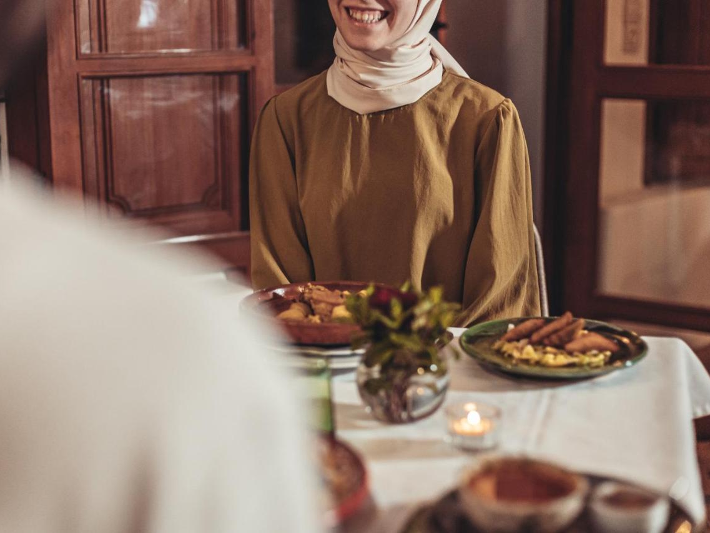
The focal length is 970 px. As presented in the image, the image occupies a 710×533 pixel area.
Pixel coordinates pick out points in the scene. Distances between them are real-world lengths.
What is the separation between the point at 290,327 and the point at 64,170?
143 cm

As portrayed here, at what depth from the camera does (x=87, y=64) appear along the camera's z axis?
8.33 ft

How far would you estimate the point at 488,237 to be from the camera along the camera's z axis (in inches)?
68.5

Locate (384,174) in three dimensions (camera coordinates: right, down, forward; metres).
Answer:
(0.06, -0.18, 1.86)

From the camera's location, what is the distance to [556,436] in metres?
1.07

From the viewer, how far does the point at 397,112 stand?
1884mm

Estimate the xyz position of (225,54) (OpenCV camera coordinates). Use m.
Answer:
(-0.38, -0.62, 2.82)

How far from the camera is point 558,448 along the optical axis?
104 cm

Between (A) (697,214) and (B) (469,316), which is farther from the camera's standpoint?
(A) (697,214)

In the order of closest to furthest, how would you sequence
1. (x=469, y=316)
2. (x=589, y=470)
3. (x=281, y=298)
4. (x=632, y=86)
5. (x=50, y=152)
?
(x=589, y=470) < (x=281, y=298) < (x=469, y=316) < (x=50, y=152) < (x=632, y=86)

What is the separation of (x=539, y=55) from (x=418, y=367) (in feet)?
9.05

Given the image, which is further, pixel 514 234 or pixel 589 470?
pixel 514 234

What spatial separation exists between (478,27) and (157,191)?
1548mm

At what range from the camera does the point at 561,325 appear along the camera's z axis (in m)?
1.34

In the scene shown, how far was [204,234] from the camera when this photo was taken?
2.87m

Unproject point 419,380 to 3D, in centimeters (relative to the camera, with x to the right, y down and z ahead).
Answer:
(7, 12, 106)

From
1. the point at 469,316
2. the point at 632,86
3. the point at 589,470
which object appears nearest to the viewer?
the point at 589,470

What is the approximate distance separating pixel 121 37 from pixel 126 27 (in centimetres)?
3

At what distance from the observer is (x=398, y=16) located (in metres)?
1.83

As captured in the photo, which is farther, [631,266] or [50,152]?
[631,266]

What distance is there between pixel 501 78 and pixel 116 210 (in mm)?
1677

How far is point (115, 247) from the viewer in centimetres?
30

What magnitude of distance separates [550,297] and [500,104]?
1.87 meters
